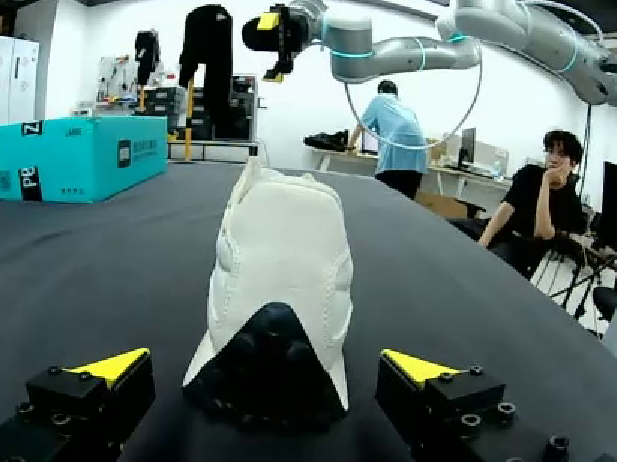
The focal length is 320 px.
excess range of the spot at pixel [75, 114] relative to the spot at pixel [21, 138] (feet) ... 7.8
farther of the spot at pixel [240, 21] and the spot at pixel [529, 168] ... spot at pixel [240, 21]
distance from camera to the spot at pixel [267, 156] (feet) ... 10.6
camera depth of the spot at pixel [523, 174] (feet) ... 4.4
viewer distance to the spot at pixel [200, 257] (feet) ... 1.1
